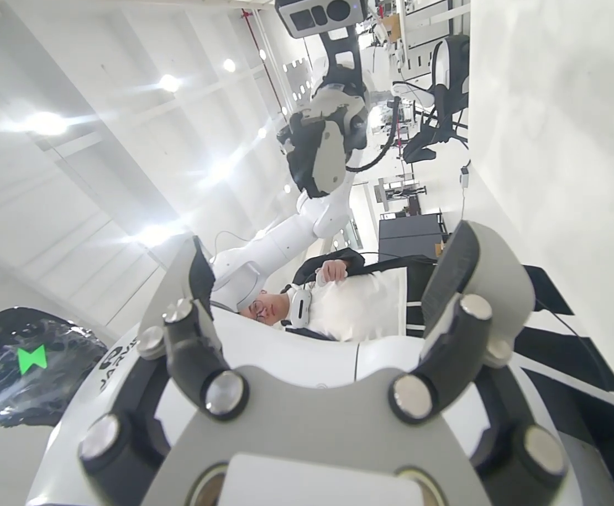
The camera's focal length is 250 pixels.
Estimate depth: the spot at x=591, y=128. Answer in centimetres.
15 cm
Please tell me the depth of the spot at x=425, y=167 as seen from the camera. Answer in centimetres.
469 cm
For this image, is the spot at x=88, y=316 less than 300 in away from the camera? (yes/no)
Yes
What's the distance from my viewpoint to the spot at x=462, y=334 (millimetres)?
69 mm
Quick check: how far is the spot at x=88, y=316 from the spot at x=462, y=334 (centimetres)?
531 cm
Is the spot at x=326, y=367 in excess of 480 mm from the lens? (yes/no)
No
